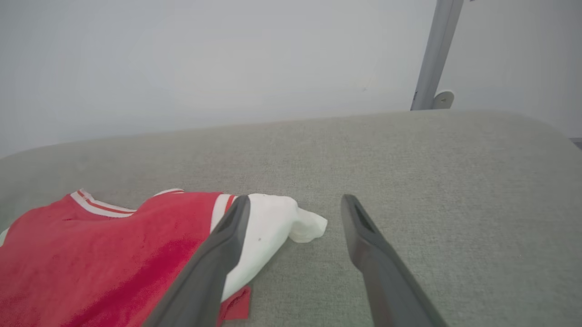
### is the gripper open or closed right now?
it's open

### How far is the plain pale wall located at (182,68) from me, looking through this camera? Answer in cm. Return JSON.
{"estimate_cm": 45.6}

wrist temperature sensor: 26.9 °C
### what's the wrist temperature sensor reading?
it's reading 26.9 °c.

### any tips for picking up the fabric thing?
pinch a raised fold and lift it slowly so it doesn't snag or slip out.

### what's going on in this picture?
a red and white piece of clothing is lying on a grey surface in front of a pale wall, with two dark gripper fingers reaching in from the bottom.

